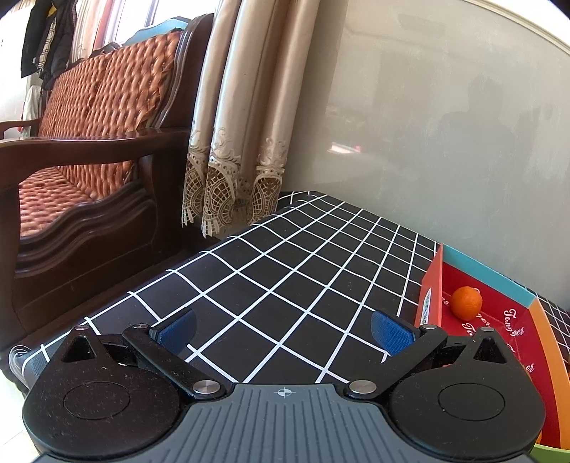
dist the curtain at pixel (242,142) to the wooden sofa at pixel (89,142)? Answer in a sentence.

As the crow flies, the curtain at pixel (242,142) to the wooden sofa at pixel (89,142) is 0.298 m.

Estimate the distance between the camera and the wooden sofa at pixel (89,142). Answer in a sentence.

In this image, the depth of the wooden sofa at pixel (89,142) is roughly 0.341 m.

For this photo, is the curtain at pixel (242,142) or the point at (350,279) closer to the camera? Answer in a sentence.

Of the curtain at pixel (242,142) and the point at (350,279), the camera is closer to the point at (350,279).

depth from camera for the point at (362,355)
Answer in a sentence.

The estimated depth of the point at (362,355) from the camera is 0.193 m.

The point at (178,241) and the point at (187,274): distance? Reply in plain English.

Straight-line distance, the point at (178,241) to the point at (187,274): 0.475 m.

The point at (187,274) is how far from the camera? Answer in a sentence.

The camera is separated from the point at (187,274) by 0.231 m.

The point at (178,241) — depth? Answer in a sentence.

From the viewpoint of this photo, the point at (178,241) is 0.664 m away.

